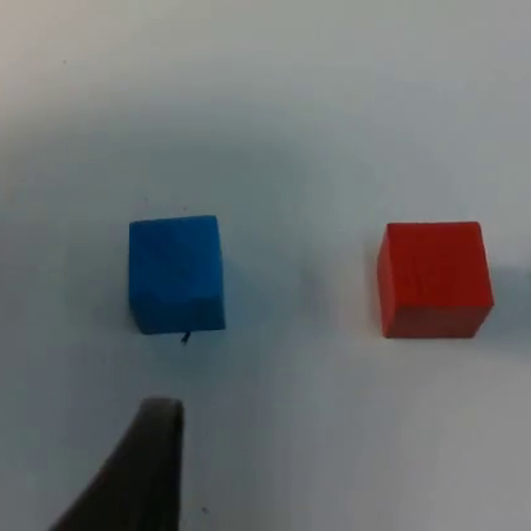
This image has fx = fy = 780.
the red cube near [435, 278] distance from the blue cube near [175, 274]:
131 millimetres.
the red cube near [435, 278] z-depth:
391 millimetres.
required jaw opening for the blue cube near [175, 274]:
49 millimetres.
